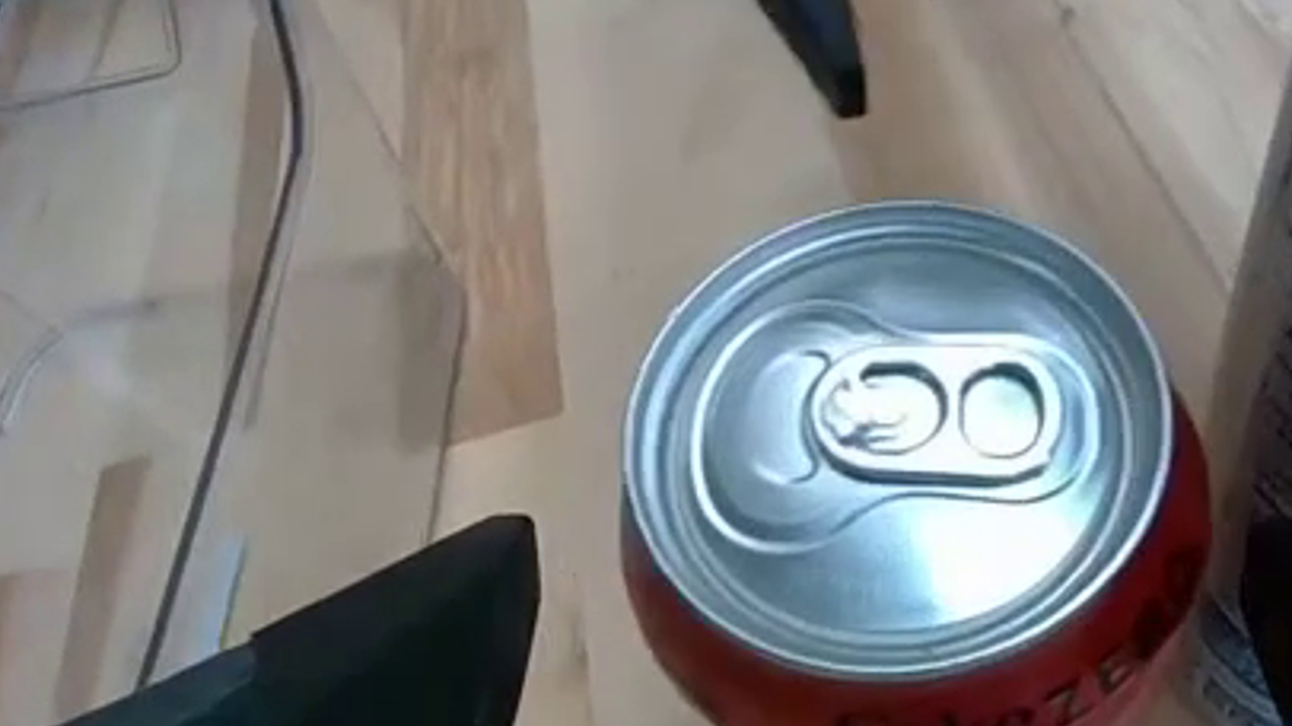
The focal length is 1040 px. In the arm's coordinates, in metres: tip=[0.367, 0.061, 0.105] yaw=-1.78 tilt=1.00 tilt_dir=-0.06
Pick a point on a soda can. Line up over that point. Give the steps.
Soda can: at (918, 498)
Spot straight below the gripper: (894, 564)
Error right in the image ≈ 0.004 m
Error up in the image ≈ 0.000 m
Image right, in the arm's axes = (cos(yaw), sin(yaw)) = (cos(-1.78), sin(-1.78)) = (-0.208, -0.978)
Image up, in the arm's axes = (-sin(yaw), cos(yaw)) = (0.978, -0.208)
Move = error right × image right + error up × image up = 0.004 × (-0.208, -0.978) + 0.000 × (0.978, -0.208) = (-0.001, -0.004) m
Goal = tip + move = (0.367, 0.061) + (-0.001, -0.004) = (0.366, 0.057) m
Distance to move = √((-0.001)² + (-0.004)²) = 0.004 m
Lined up before moving (within 0.02 m)? 0.004 < 0.02, so yes
